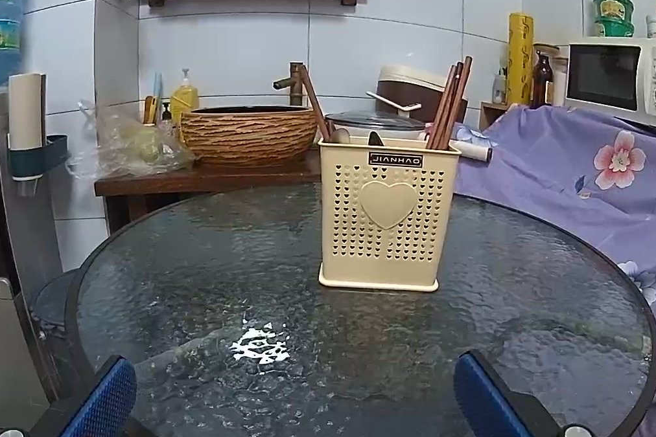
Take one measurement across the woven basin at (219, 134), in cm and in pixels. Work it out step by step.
Real span ≈ 14.6 cm
Edge pixels: (248, 106), (249, 164)
Span in the image = √((249 − 248)² + (164 − 106)²) = 58 px
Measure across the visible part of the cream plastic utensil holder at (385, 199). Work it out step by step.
Real span ≈ 13.0 cm
Edge pixels: (322, 210), (448, 216)
Span in the image = √((448 − 322)² + (216 − 210)²) = 126 px
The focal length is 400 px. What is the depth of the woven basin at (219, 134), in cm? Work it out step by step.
Depth = focal length × real span / span in the image = 400 × 14.6 / 58 = 100.7 cm
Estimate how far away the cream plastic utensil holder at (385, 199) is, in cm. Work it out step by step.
Depth = focal length × real span / span in the image = 400 × 13.0 / 126 = 41.3 cm
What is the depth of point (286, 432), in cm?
24.7
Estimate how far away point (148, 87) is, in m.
1.25
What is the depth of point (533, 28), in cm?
119.1
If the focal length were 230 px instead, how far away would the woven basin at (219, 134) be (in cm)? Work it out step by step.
Depth = focal length × real span / span in the image = 230 × 14.6 / 58 = 57.9 cm
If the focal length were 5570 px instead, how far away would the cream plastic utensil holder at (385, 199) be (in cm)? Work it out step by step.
Depth = focal length × real span / span in the image = 5570 × 13.0 / 126 = 574.7 cm
